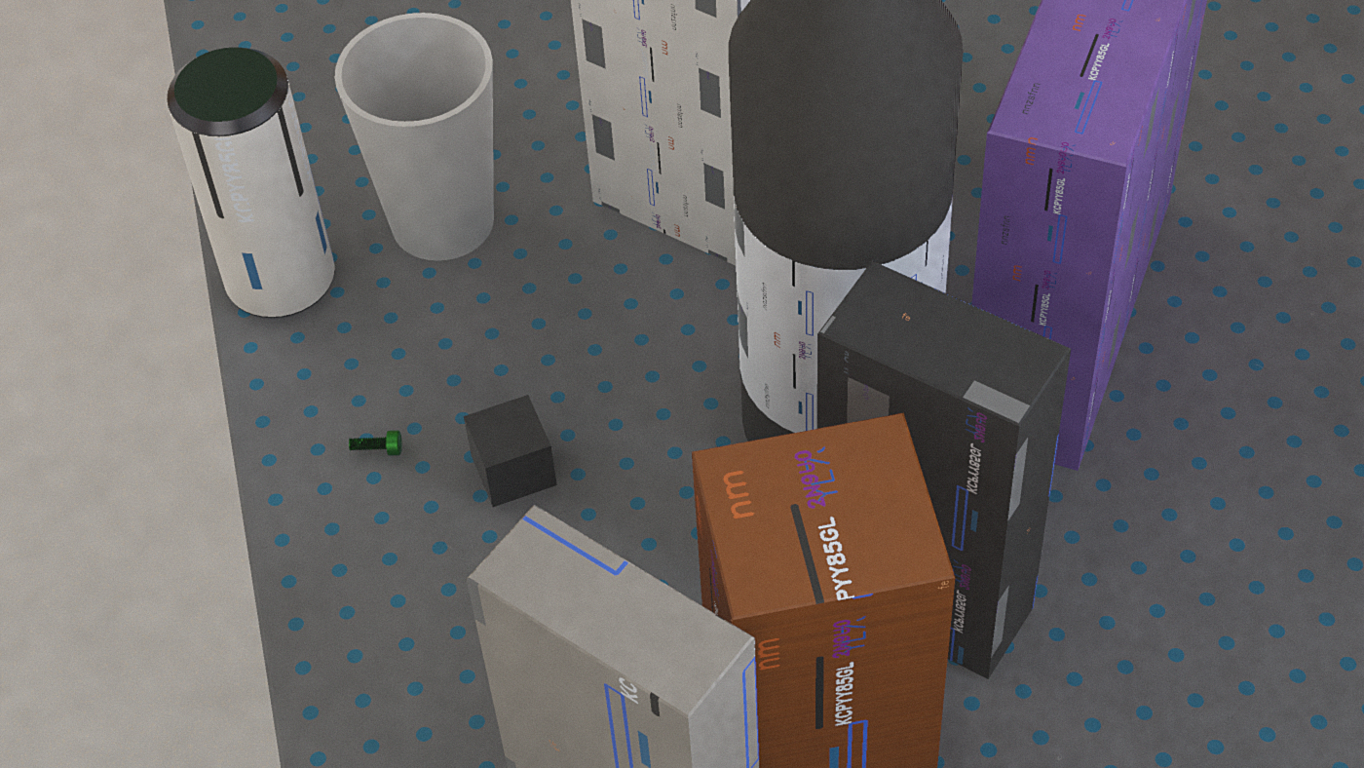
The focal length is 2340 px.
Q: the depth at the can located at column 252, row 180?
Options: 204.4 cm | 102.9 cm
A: 102.9 cm
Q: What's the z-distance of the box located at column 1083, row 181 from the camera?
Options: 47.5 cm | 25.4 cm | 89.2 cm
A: 89.2 cm
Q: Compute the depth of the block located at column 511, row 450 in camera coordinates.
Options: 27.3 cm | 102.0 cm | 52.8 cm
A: 102.0 cm
